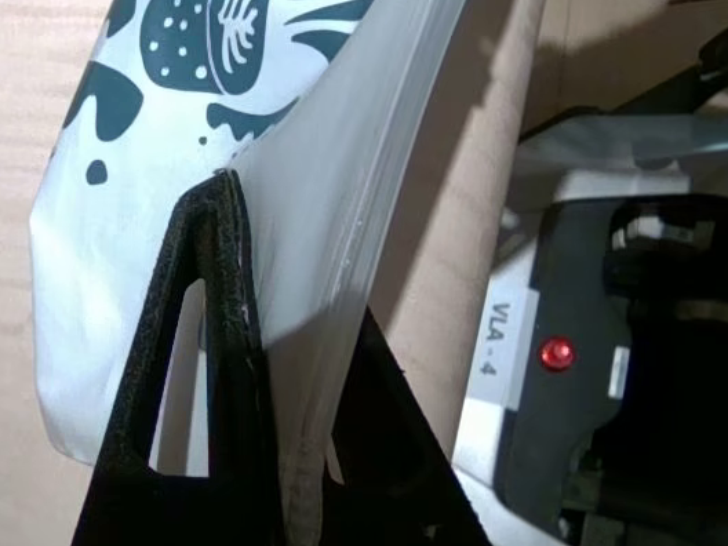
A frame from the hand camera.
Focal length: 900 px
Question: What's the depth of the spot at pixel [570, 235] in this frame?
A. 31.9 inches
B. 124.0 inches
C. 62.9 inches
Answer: A

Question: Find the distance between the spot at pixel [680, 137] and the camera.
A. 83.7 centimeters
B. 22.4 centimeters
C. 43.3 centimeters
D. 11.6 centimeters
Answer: A

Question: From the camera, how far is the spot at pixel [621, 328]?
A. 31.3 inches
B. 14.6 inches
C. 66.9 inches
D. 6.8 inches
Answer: A

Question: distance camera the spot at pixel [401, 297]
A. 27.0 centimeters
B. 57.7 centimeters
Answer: A

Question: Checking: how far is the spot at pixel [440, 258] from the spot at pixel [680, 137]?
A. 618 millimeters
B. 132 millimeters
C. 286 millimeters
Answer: A

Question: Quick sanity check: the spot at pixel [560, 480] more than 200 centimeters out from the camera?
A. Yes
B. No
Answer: B

